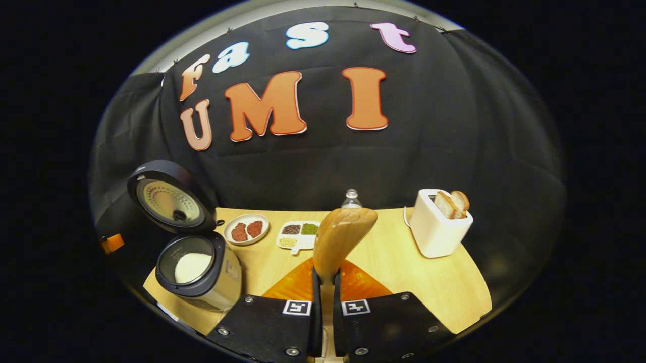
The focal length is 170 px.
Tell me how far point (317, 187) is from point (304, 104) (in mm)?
405

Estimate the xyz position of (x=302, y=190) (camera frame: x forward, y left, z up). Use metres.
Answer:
(0.732, 0.100, -0.028)

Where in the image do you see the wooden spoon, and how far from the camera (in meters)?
[340, 237], 0.091 meters

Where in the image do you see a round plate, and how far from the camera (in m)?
[246,229], 0.589 m

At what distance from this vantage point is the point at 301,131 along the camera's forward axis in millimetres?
612

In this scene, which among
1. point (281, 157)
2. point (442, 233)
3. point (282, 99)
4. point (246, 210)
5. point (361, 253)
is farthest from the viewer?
point (246, 210)

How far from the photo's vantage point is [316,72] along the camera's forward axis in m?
0.493

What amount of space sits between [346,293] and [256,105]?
73.6 centimetres

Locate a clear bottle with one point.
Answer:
(351,198)

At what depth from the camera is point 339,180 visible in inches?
27.13

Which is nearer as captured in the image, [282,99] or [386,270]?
[386,270]

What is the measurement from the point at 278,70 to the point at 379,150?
57.5cm

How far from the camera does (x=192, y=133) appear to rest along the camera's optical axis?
0.631 metres

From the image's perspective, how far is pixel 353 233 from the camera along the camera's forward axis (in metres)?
0.091

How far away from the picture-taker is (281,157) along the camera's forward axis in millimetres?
669

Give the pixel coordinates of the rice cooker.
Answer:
(199, 270)

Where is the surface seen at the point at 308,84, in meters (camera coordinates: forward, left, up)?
(0.519, 0.060, 0.445)

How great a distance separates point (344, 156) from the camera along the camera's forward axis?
0.639 metres

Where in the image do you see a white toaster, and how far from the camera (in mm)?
[438,227], 331 mm

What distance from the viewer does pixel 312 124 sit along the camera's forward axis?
0.595 m

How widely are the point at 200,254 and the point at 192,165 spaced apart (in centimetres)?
70.4

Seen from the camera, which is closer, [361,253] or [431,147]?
[361,253]
